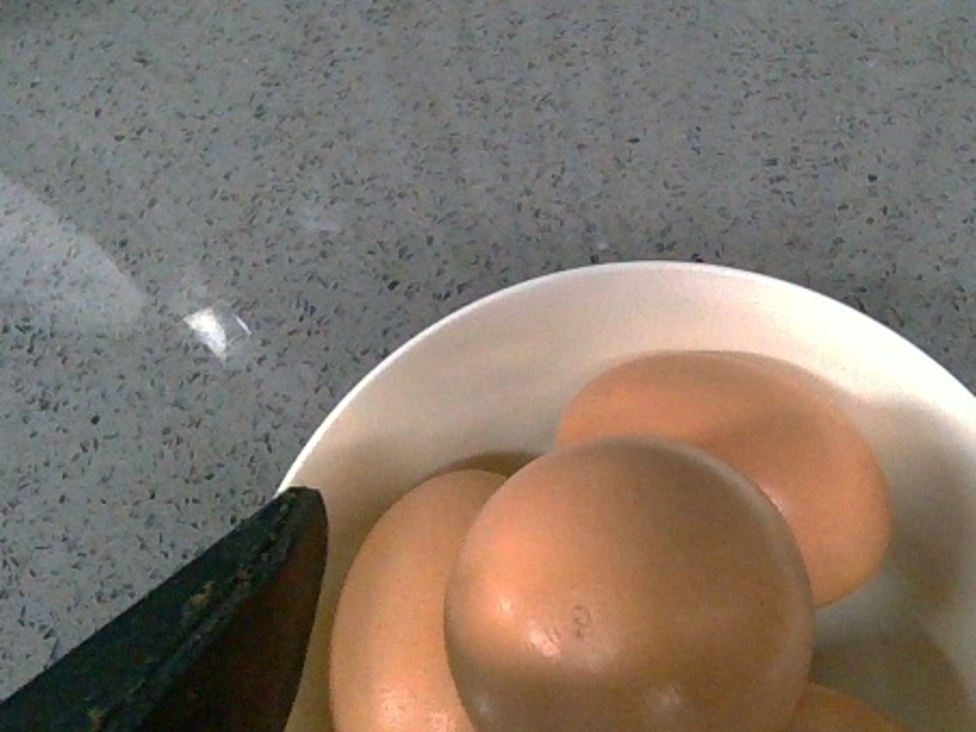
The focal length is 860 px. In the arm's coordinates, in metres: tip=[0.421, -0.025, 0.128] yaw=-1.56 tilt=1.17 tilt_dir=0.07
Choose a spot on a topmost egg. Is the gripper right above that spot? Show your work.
Topmost egg: pixel (632, 649)
Where the gripper would land: (656, 517)
Error right in the image ~ -0.003 m
Error up in the image ~ -0.018 m
Image right, in the arm's axes = (cos(yaw), sin(yaw)) = (cos(-1.56), sin(-1.56)) = (0.011, -1.000)
Image up, in the arm's axes = (-sin(yaw), cos(yaw)) = (1.000, 0.011)
Move = error right * image right + error up * image up = -0.003 * (0.011, -1.000) + (-0.018) * (1.000, 0.011) = (-0.018, 0.003) m
Goal = tip + move = (0.421, -0.025) + (-0.018, 0.003) = (0.403, -0.022) m
Distance to move = sqrt((-0.018)**2 + 0.003**2) = 0.018 m
Lined up (within 0.02 m)? 0.018 < 0.02, so yes
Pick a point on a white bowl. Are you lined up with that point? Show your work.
White bowl: pixel (931, 423)
Where the gripper would land: (656, 517)
Error right in the image ~ 0.039 m
Error up in the image ~ 0.022 m
Image right, in the arm's axes = (cos(yaw), sin(yaw)) = (cos(-1.56), sin(-1.56)) = (0.011, -1.000)
Image up, in the arm's axes = (-sin(yaw), cos(yaw)) = (1.000, 0.011)
Move = error right * image right + error up * image up = 0.039 * (0.011, -1.000) + 0.022 * (1.000, 0.011) = (0.022, -0.039) m
Goal = tip + move = (0.421, -0.025) + (0.022, -0.039) = (0.443, -0.064) m
Distance to move = sqrt(0.022**2 + (-0.039)**2) = 0.045 m
Lined up (within 0.02 m)? 0.045 >= 0.02, so no
